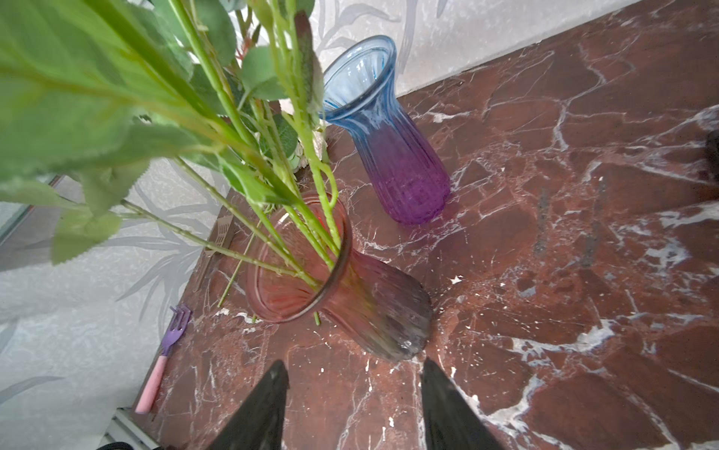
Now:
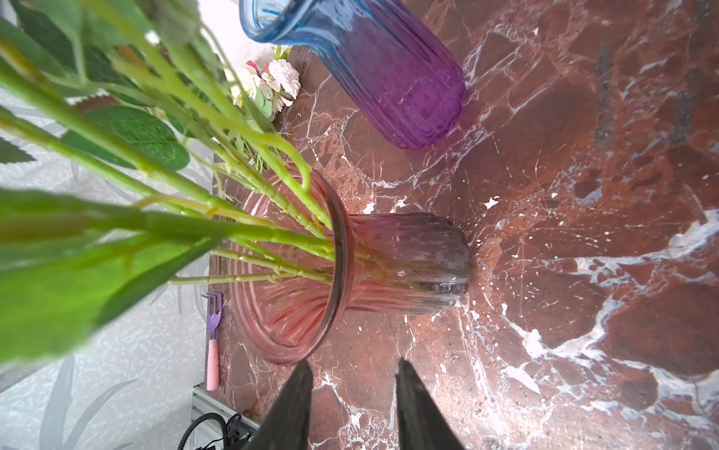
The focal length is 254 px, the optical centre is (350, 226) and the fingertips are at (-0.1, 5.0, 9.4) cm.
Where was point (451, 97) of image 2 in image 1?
[439, 195]
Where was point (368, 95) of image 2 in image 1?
[380, 175]
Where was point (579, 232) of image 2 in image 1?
[517, 317]
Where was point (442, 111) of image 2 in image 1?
[431, 202]
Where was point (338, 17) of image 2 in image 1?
[373, 119]
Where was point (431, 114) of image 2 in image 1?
[422, 203]
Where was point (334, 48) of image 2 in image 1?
[365, 136]
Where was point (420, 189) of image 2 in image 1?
[403, 257]
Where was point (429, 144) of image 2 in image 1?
[417, 223]
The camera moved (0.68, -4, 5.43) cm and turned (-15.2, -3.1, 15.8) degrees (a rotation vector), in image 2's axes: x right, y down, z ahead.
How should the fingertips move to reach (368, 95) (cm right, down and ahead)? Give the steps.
In image 1: (380, 175)
Lens distortion: small
Corrected for the turn = (380, 175) rotated by (15.2, 3.1, -15.8) degrees = (371, 90)
Disparity in y = 90 - 95 = -5 px, too small to triangulate
Estimated depth ≈ 23.6 cm
Right of the camera ≈ 1.7 cm
Down from the camera ≈ -11.4 cm
From the fingertips = (right, down, depth) - fingertips = (1.7, -11.4, 23.6) - (-0.1, 5.0, 9.4) = (1.8, -16.4, 14.2) cm
Between the fingers? no
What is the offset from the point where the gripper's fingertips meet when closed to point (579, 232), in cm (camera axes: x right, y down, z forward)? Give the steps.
In image 1: (517, 317)
Lens distortion: small
Corrected for the turn = (517, 317) rotated by (15.2, 3.1, -15.8) degrees = (541, 199)
Disparity in x = 541 - 579 = -38 px
Pixels from centre = 541 - 350 = 191 px
Depth = (focal length * move right - pixels from centre * move ahead) / disparity = (254 * 0.68 - 191 * 5.43) / (-38) = (172.72 - 1037.13) / (-38) = -864.41 / (-38) = 22.7 cm
Right of the camera = (x - centre x) * depth / focal length = (579 - 350) * 22.7 / 254 = 20.5 cm
Down from the camera = (y - centre y) * depth / focal length = (232 - 226) * 22.7 / 254 = 0.5 cm
From the fingertips = (right, down, depth) - fingertips = (20.5, 0.5, 22.7) - (-0.1, 5.0, 9.4) = (20.6, -4.5, 13.3) cm
Between the fingers? no
